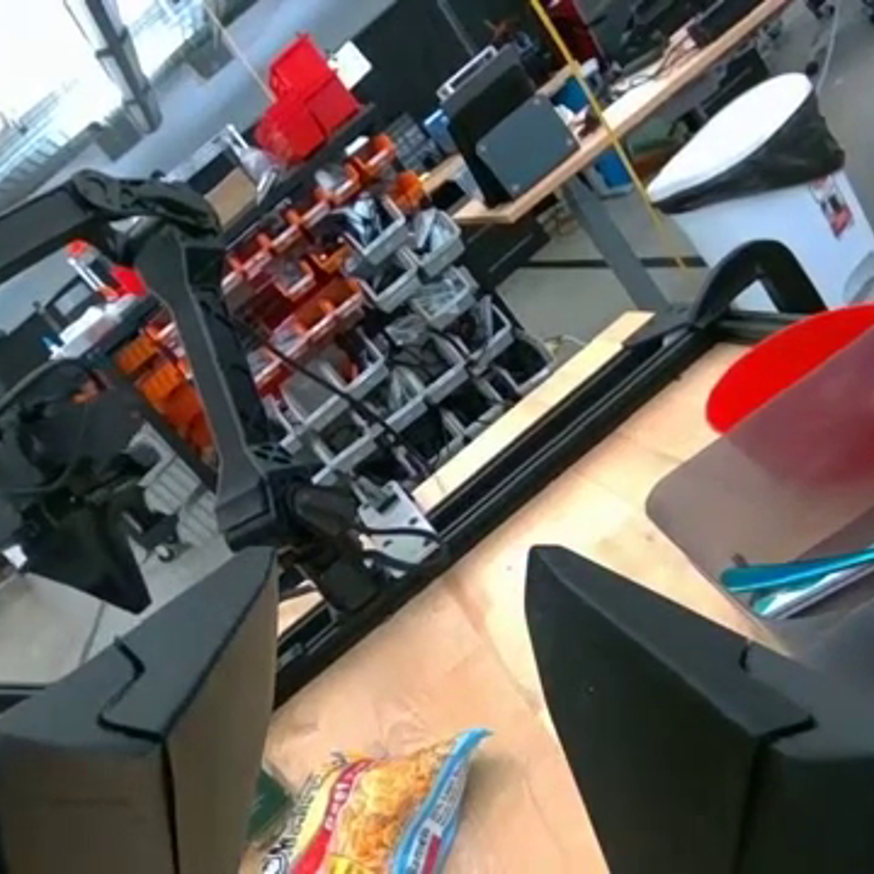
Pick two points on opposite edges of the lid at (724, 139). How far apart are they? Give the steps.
Physical size: about 45.7 cm
Edges: (650, 198), (805, 78)
Size in the image = sqrt((805 - 650)^2 + (198 - 78)^2) = 196 px
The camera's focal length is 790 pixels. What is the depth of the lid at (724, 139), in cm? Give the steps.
Distance from the camera = focal length * physical size / size in the image = 790 * 45.7 / 196 = 184.2 cm
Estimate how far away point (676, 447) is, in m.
0.56
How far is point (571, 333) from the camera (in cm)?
329.0
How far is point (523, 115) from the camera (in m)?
2.13
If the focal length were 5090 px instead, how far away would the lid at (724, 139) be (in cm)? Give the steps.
Distance from the camera = focal length * physical size / size in the image = 5090 * 45.7 / 196 = 1186.8 cm
